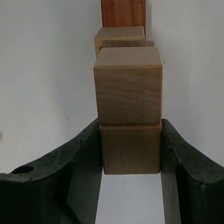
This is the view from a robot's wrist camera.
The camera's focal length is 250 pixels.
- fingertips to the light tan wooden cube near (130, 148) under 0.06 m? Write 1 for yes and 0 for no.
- 1
